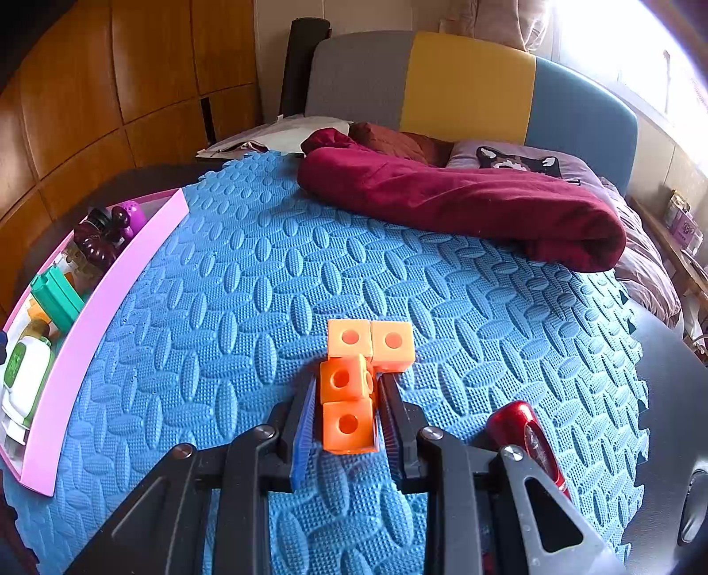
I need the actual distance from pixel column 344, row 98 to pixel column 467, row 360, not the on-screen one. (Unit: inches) 37.1
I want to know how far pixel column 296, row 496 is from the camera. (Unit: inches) 3.8
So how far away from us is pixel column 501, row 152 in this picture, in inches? 19.7
